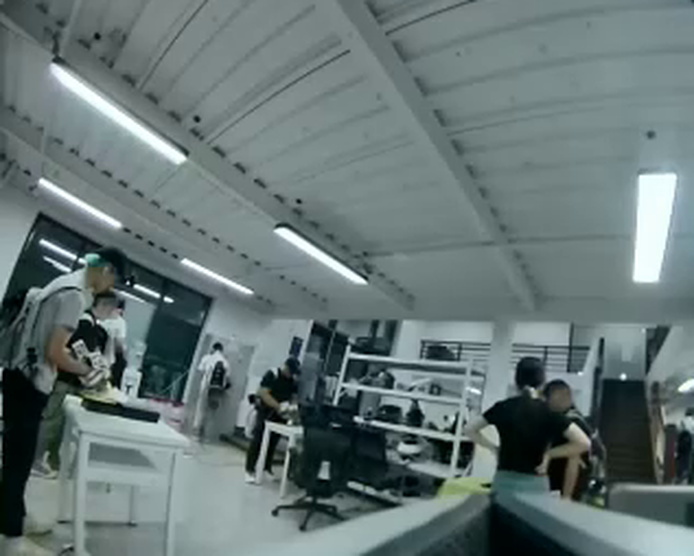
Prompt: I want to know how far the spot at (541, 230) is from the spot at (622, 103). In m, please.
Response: 1.46 m

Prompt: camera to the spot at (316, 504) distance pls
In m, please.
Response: 2.95 m

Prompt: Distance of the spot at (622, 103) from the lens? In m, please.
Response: 1.36 m

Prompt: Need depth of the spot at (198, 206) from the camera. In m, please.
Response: 4.32 m

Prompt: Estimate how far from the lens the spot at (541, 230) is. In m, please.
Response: 2.65 m

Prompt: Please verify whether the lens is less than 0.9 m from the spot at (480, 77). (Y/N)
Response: N

